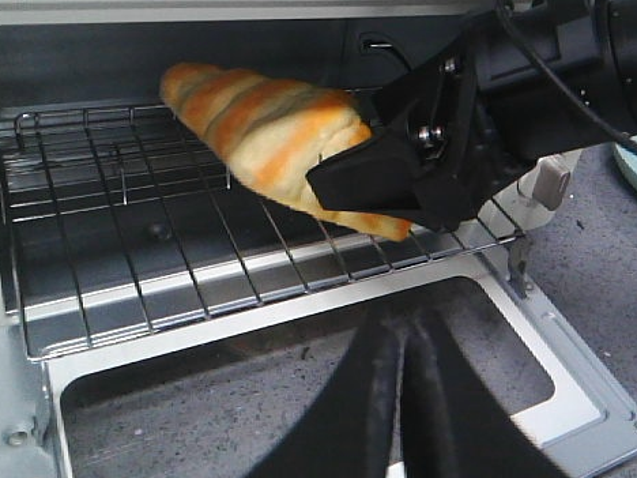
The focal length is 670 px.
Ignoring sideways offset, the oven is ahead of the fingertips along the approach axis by 0.182 m.
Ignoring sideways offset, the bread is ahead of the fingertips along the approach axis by 0.216 m.
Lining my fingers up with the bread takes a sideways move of 0.062 m to the left.
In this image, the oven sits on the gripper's left.
